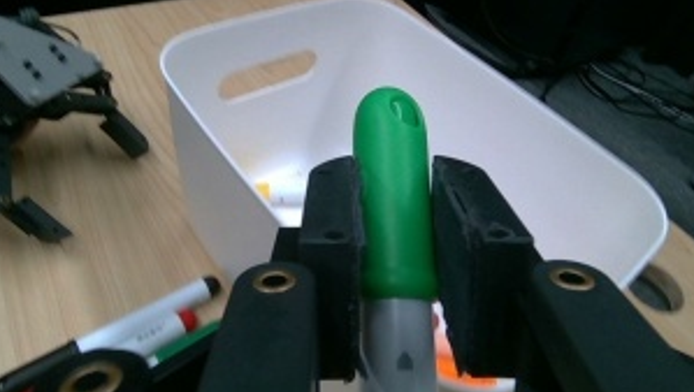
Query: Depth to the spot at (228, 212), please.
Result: From where the picture was taken, the spot at (228, 212) is about 27.2 cm away.
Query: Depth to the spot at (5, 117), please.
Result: From where the picture was taken, the spot at (5, 117) is about 32.5 cm away.
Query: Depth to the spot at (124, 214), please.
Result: From where the picture was taken, the spot at (124, 214) is about 38.5 cm away.
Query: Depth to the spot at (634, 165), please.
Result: From where the picture was taken, the spot at (634, 165) is about 158.8 cm away.
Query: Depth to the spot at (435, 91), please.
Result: From where the picture was taken, the spot at (435, 91) is about 36.4 cm away.
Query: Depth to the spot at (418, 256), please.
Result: From where the picture was taken, the spot at (418, 256) is about 8.9 cm away.
